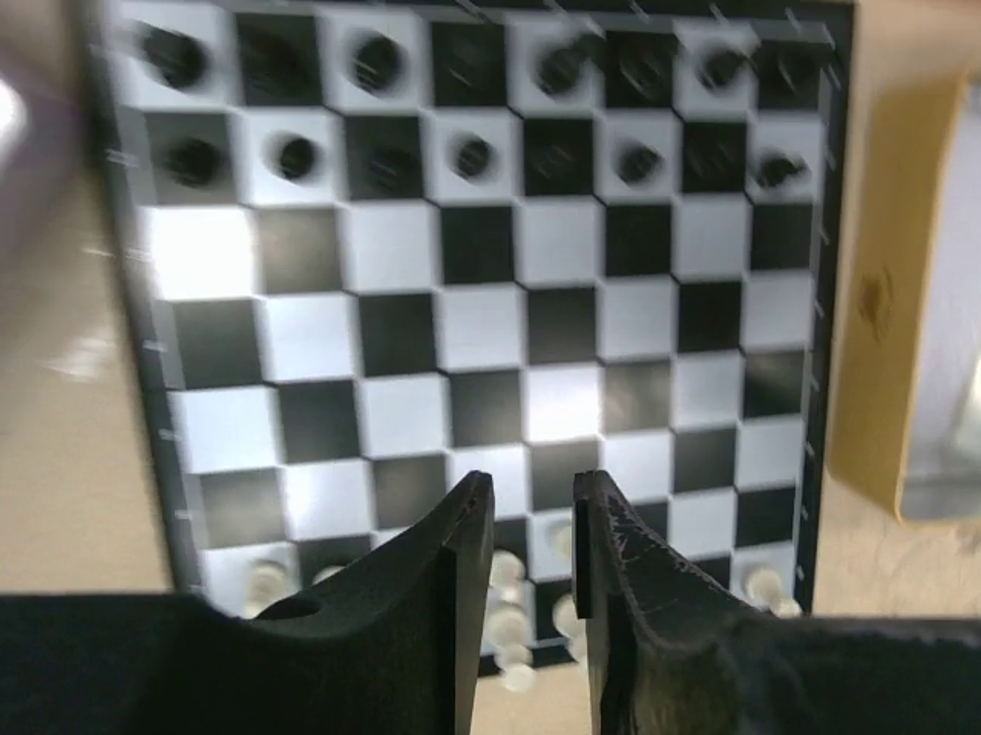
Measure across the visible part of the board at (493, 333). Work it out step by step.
Real span ~ 27.4 cm
Endpoints: (131, 333), (831, 333)
Apparent span = 831 - 131 = 700 px
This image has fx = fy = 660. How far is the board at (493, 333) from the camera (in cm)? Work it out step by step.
Distance = focal length * real span / apparent span = 660 * 27.4 / 700 = 25.8 cm
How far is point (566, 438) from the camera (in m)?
0.272
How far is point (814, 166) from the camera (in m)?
0.270
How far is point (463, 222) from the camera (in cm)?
24.3
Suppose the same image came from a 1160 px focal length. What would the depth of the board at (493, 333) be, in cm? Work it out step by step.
Distance = focal length * real span / apparent span = 1160 * 27.4 / 700 = 45.4 cm
